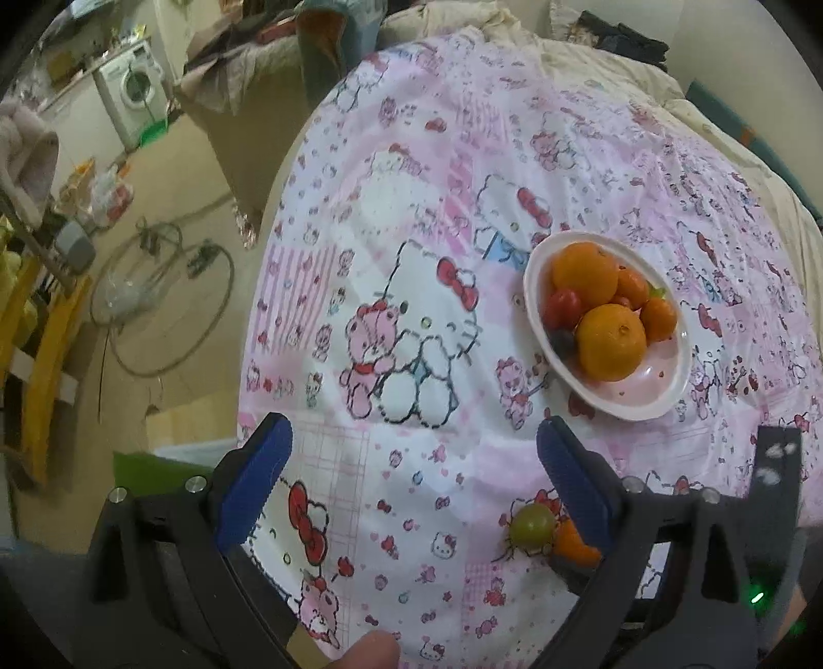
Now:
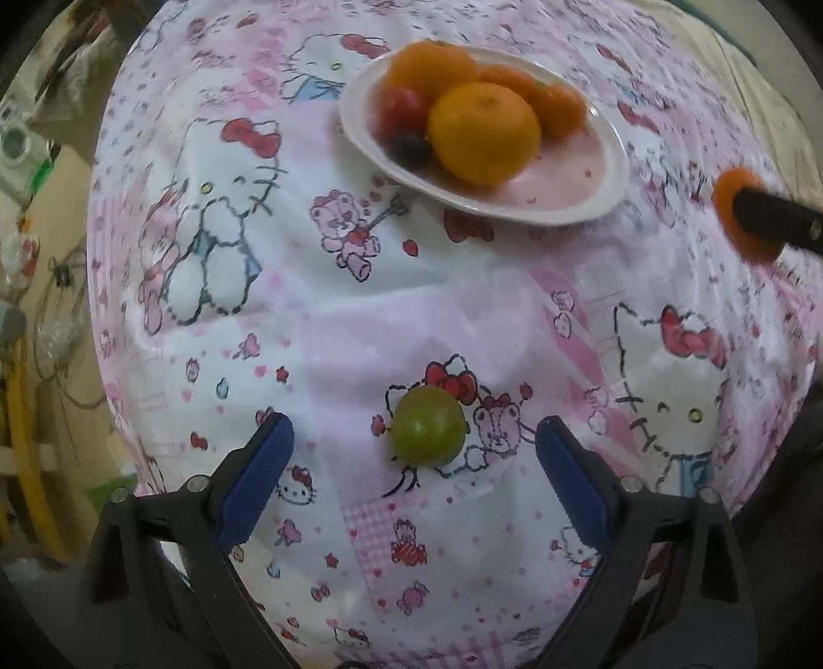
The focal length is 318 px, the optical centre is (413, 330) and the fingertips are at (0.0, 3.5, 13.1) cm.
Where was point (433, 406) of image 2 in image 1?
[542, 516]
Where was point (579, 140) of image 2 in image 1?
[664, 345]
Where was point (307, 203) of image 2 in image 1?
[494, 363]
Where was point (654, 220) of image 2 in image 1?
[694, 413]
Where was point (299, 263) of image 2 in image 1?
[482, 407]
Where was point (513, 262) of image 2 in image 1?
[599, 434]
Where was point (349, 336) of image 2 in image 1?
[501, 462]
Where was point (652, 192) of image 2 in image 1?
[699, 392]
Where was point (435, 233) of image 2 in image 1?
[562, 406]
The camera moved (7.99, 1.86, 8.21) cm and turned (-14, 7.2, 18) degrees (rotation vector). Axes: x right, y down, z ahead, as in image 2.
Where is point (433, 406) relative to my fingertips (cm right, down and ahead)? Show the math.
In image 1: (542, 516)
Lens distortion: too large to triangulate
Depth ≈ 11.7 cm
Right of the camera = (x - centre x) * depth / focal length = (433 - 413) * 11.7 / 318 = 0.7 cm
Down from the camera = (y - centre y) * depth / focal length = (406 - 330) * 11.7 / 318 = 2.8 cm
Offset = (right, down, depth) - fingertips = (0.7, 2.8, 11.7) - (0.0, 3.5, 13.1) = (0.7, -0.7, -1.4) cm
Between the fingers? yes
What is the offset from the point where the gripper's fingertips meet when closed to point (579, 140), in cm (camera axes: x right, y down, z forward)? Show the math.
In image 1: (664, 345)
Lens distortion: too large to triangulate
Depth ≈ 18.4 cm
Right of the camera ≈ 12.6 cm
Down from the camera ≈ -14.4 cm
Offset = (right, down, depth) - fingertips = (12.6, -14.4, 18.4) - (0.0, 3.5, 13.1) = (12.6, -17.9, 5.3) cm
Between the fingers? no
